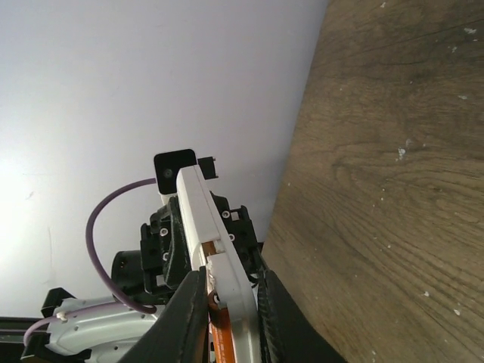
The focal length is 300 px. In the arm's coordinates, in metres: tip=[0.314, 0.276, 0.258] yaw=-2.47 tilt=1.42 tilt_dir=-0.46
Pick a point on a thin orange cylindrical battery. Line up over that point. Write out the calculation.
Thin orange cylindrical battery: at (219, 315)
Spot straight below the gripper: (245, 287)
Error right in the image ≈ 0.000 m
Error up in the image ≈ -0.009 m
Image right, in the arm's axes = (cos(yaw), sin(yaw)) = (cos(-2.47), sin(-2.47)) = (-0.783, -0.622)
Image up, in the arm's axes = (-sin(yaw), cos(yaw)) = (0.622, -0.783)
Move = error right × image right + error up × image up = 0.000 × (-0.783, -0.622) + (-0.009) × (0.622, -0.783) = (-0.006, 0.007) m
Target = tip + move = (0.314, 0.276) + (-0.006, 0.007) = (0.308, 0.283) m
Length of the move = √((-0.006)² + 0.007²) = 0.009 m
Lined up before moving (within 0.02 m)? 0.009 < 0.02, so yes
